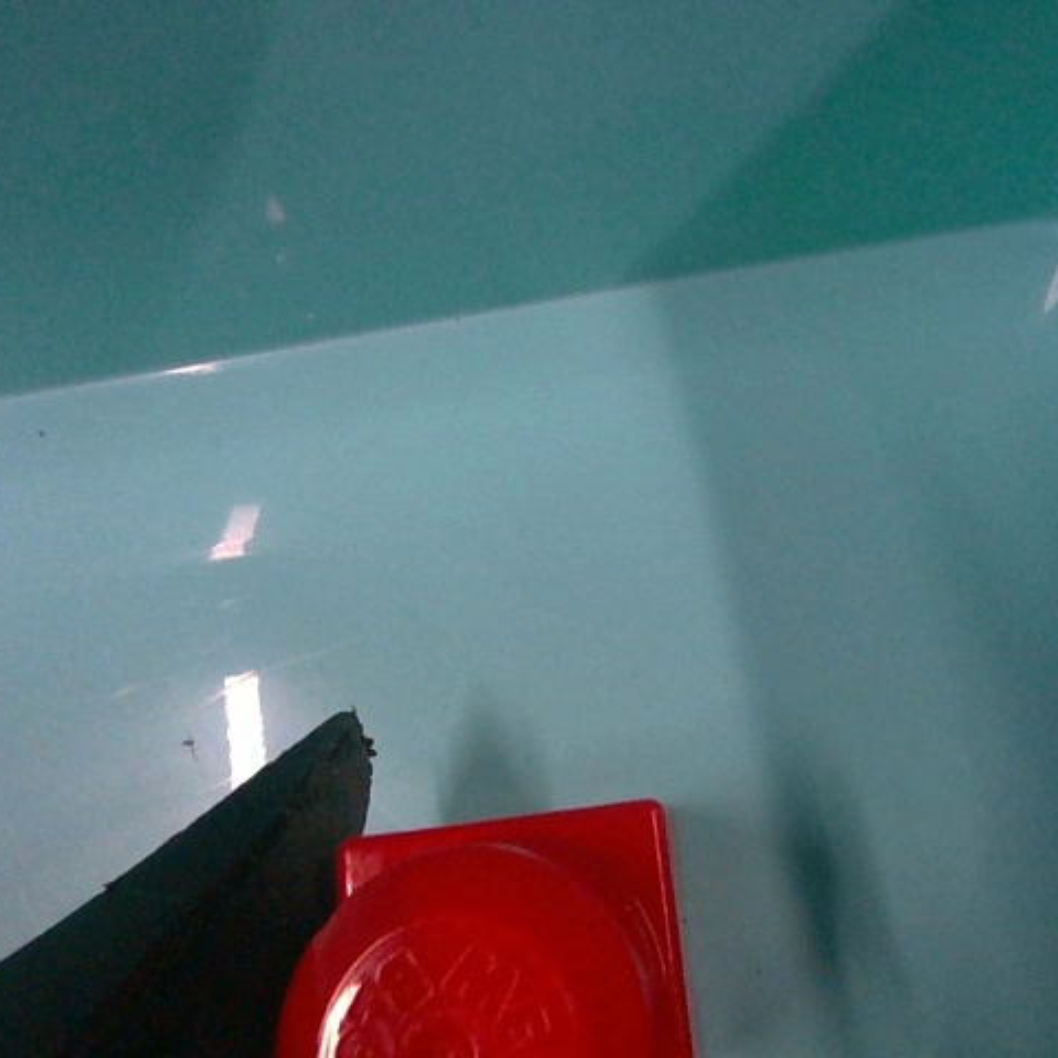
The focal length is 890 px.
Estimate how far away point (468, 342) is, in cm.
13.8
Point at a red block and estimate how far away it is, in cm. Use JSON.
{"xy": [497, 937], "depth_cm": 6.5}
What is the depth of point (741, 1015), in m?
0.109
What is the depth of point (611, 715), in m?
0.121
